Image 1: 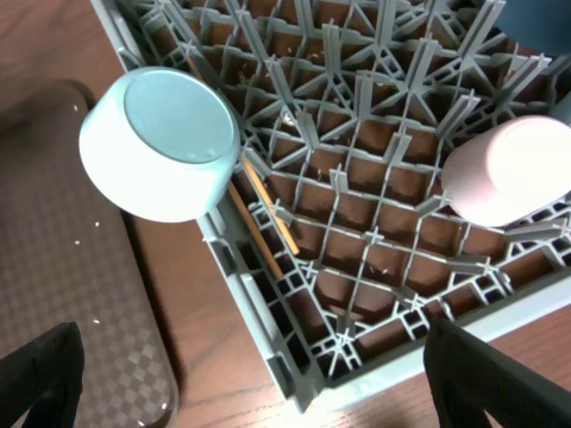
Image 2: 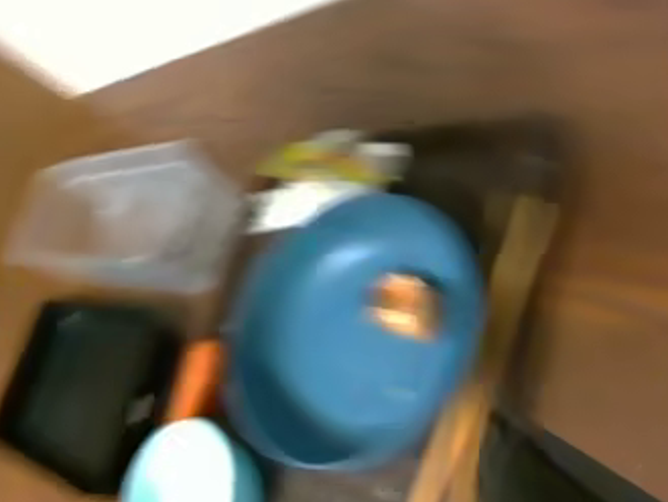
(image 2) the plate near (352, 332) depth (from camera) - 51.9 centimeters.
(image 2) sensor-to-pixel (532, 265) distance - 45.8 centimeters.
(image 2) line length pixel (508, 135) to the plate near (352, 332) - 18.7 centimeters.
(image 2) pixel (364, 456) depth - 46.0 centimeters.
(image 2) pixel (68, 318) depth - 80.6 centimeters.
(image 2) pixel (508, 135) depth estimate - 51.6 centimeters.
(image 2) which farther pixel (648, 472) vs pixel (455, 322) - Pixel (455, 322).
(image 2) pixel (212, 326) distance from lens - 63.0 centimeters.
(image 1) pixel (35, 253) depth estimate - 42.6 centimeters.
